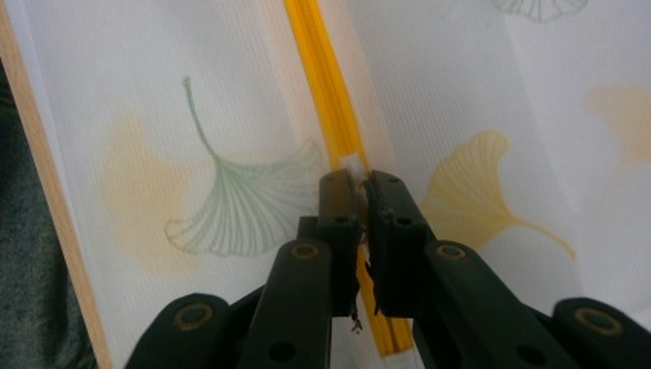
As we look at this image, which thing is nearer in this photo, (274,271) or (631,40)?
(274,271)

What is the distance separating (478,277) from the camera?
0.063 meters

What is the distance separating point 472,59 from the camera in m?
0.131

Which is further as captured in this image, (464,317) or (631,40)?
(631,40)

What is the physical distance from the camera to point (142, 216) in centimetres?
11.9

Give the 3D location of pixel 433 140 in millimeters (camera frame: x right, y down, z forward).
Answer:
(42, -17, 128)

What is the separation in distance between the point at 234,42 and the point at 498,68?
103mm

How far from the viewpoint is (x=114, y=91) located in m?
0.119

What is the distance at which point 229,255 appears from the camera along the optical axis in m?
0.121

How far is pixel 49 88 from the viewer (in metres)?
0.118

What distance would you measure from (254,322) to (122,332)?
0.087 m

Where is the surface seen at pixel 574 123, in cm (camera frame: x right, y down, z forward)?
(10.1, -2.4, 13.4)

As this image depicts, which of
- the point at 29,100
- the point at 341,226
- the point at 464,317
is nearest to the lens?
the point at 464,317

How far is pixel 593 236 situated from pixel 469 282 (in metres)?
0.108

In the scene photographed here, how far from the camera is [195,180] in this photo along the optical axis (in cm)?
12.1

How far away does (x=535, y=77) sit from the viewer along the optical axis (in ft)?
0.435

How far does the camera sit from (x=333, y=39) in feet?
0.401

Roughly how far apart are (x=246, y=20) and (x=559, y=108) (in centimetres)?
12.8

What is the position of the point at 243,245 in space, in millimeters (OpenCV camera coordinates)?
(-30, 22, 122)

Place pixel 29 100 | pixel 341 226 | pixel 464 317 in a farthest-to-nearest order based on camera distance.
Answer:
pixel 29 100, pixel 341 226, pixel 464 317

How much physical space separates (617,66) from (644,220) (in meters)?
0.064

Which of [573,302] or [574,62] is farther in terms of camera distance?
[574,62]

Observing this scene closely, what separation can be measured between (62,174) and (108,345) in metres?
0.061
